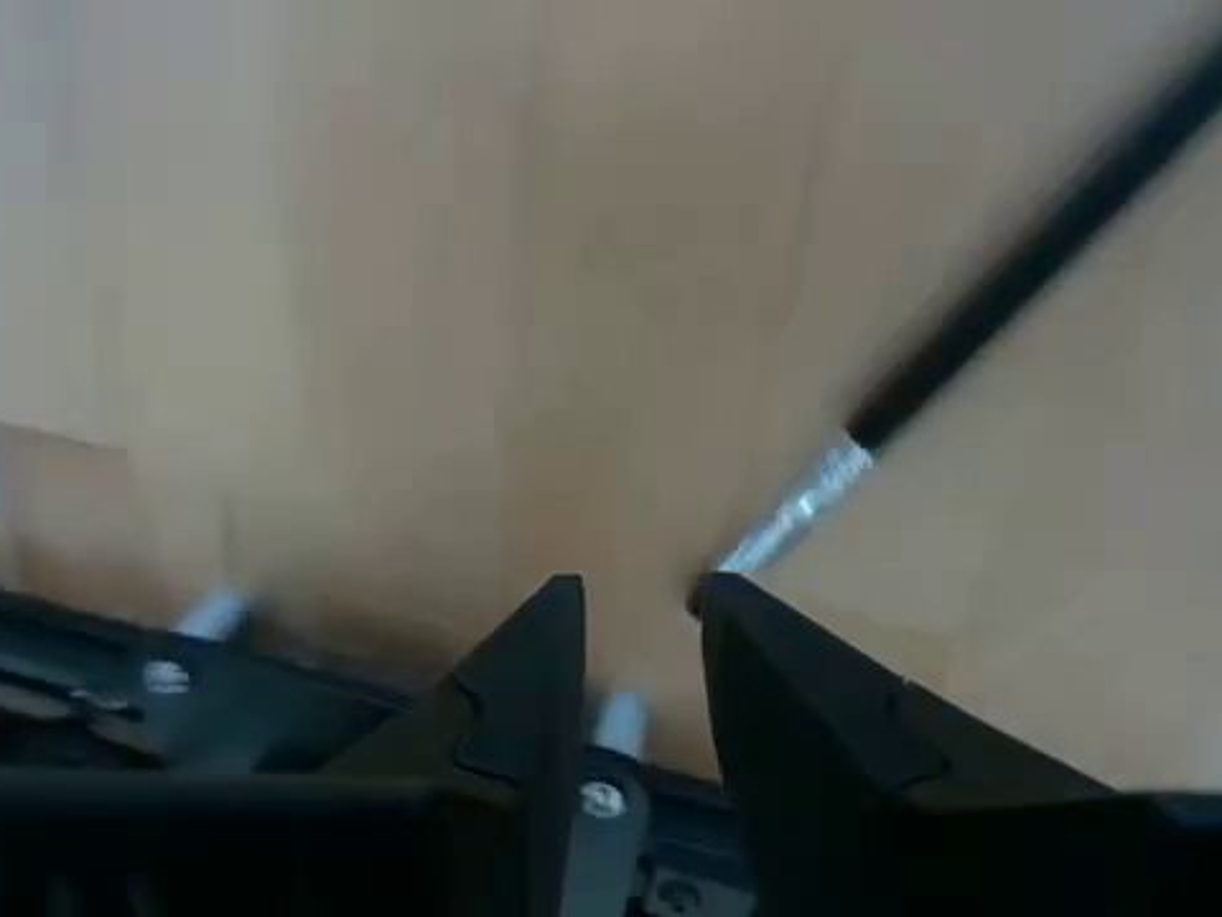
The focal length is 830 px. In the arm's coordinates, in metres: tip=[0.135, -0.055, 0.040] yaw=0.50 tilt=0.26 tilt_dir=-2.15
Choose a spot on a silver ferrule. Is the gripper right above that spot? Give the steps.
Silver ferrule: pixel (775, 536)
Spot straight below the gripper: (662, 438)
Gap right in the picture: about 0.023 m
Gap up in the picture: about -0.018 m
Picture right, in the arm's axes = (cos(yaw), sin(yaw)) = (cos(0.50), sin(0.50)) = (0.878, 0.479)
Picture up, in the arm's axes = (-sin(yaw), cos(yaw)) = (-0.479, 0.878)
Move = gap right * picture right + gap up * picture up = 0.023 * (0.878, 0.479) + (-0.018) * (-0.479, 0.878) = (0.029, -0.005) m
Goal = tip + move = (0.135, -0.055) + (0.029, -0.005) = (0.164, -0.060) m
Length of the move = sqrt(0.029^2 + (-0.005)^2) = 0.029 m
Lined up (within 0.02 m)? 0.029 >= 0.02, so no
